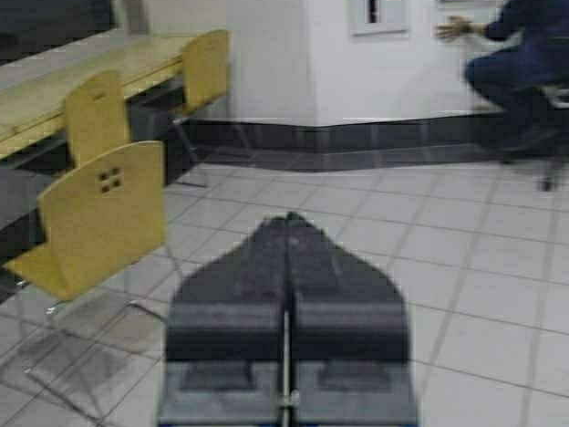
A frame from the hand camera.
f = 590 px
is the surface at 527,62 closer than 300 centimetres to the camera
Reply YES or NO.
YES
